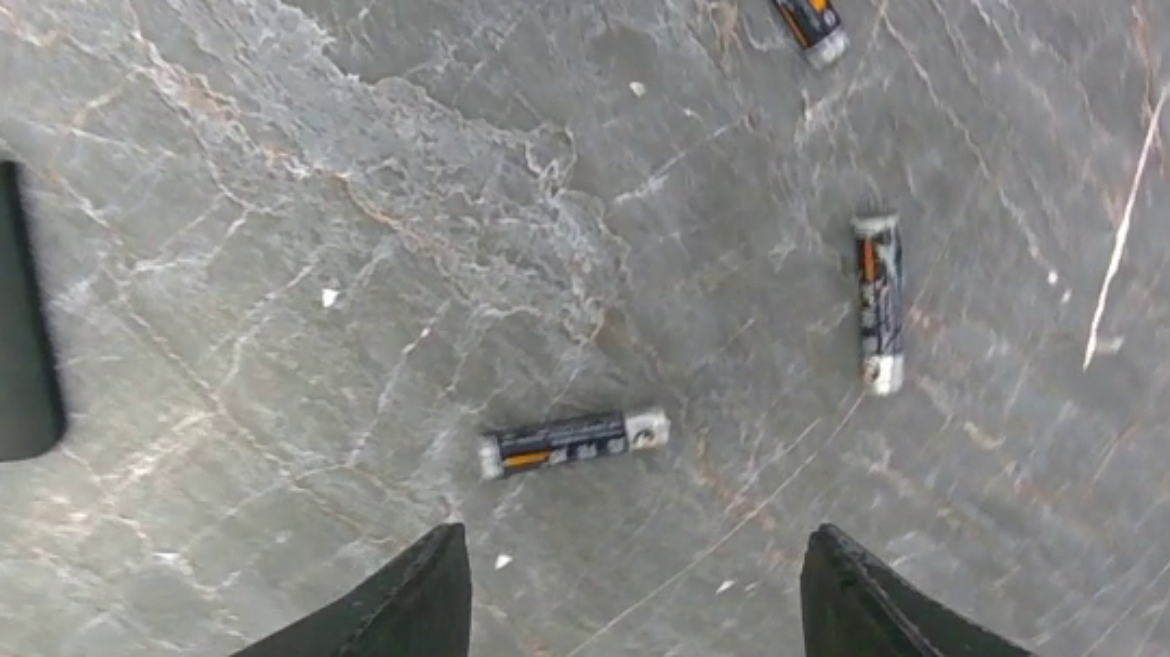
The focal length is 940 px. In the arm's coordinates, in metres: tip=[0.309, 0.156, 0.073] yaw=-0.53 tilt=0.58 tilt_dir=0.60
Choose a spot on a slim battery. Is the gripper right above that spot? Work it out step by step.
Slim battery: at (526, 448)
Where the gripper would land: (563, 413)
Error right in the image ≈ -0.009 m
Error up in the image ≈ -0.006 m
Image right, in the arm's axes = (cos(yaw), sin(yaw)) = (cos(-0.53), sin(-0.53)) = (0.863, -0.506)
Image up, in the arm's axes = (-sin(yaw), cos(yaw)) = (0.506, 0.863)
Move = error right × image right + error up × image up = -0.009 × (0.863, -0.506) + (-0.006) × (0.506, 0.863) = (-0.011, -0.001) m
New position = tip + move = (0.309, 0.156) + (-0.011, -0.001) = (0.298, 0.155) m
Length of the move = √((-0.011)² + (-0.001)²) = 0.011 m
Lined up (within 0.02 m)? 0.011 < 0.02, so yes
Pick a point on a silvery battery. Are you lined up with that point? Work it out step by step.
Silvery battery: at (876, 228)
Where the gripper would land: (563, 413)
Error right in the image ≈ 0.071 m
Error up in the image ≈ 0.038 m
Image right, in the arm's axes = (cos(yaw), sin(yaw)) = (cos(-0.53), sin(-0.53)) = (0.863, -0.506)
Image up, in the arm's axes = (-sin(yaw), cos(yaw)) = (0.506, 0.863)
Move = error right × image right + error up × image up = 0.071 × (0.863, -0.506) + 0.038 × (0.506, 0.863) = (0.081, -0.003) m
New position = tip + move = (0.309, 0.156) + (0.081, -0.003) = (0.390, 0.153) m
Length of the move = √(0.081² + (-0.003)²) = 0.081 m
Lined up (within 0.02 m)? 0.081 ≥ 0.02, so no
